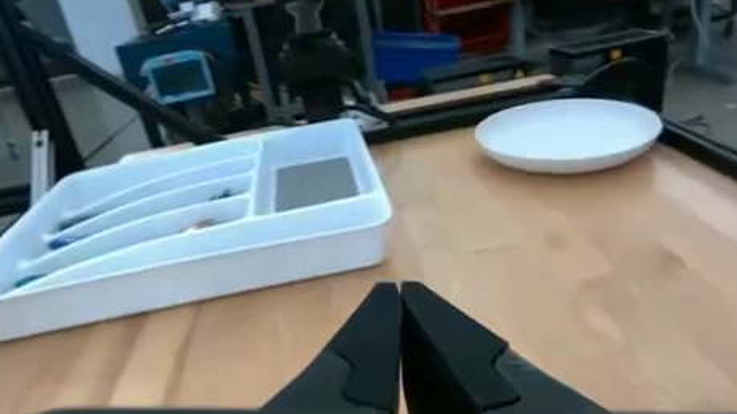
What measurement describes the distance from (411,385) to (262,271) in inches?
13.81

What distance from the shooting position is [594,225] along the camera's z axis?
0.45m

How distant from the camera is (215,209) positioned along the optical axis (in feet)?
1.65

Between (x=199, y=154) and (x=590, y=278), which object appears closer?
(x=590, y=278)

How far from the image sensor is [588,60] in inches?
90.90

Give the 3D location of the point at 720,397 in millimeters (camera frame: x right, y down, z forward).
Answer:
(188, 102, 281)

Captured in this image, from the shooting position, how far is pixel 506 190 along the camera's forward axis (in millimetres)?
532

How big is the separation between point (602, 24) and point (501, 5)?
0.67 metres

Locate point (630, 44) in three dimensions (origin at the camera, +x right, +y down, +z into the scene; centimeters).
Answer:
(113.6, -70.9, 229.4)

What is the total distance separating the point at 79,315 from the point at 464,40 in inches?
138.07

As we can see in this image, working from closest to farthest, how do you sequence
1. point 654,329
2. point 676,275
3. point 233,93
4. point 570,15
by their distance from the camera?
point 654,329, point 676,275, point 233,93, point 570,15

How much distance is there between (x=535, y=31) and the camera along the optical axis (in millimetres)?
3330

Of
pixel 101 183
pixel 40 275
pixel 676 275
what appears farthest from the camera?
pixel 101 183

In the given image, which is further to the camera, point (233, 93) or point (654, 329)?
point (233, 93)

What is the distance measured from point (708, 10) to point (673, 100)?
0.77 meters

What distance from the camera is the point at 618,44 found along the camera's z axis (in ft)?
7.52

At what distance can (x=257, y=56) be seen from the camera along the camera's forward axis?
2.58m

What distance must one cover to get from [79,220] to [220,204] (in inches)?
8.60

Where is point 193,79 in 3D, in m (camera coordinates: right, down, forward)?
(-0.867, -0.631, 2.537)

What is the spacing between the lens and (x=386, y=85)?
2945 mm

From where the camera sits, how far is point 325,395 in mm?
60

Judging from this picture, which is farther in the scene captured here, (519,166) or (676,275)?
(519,166)

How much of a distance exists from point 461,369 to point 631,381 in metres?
0.28
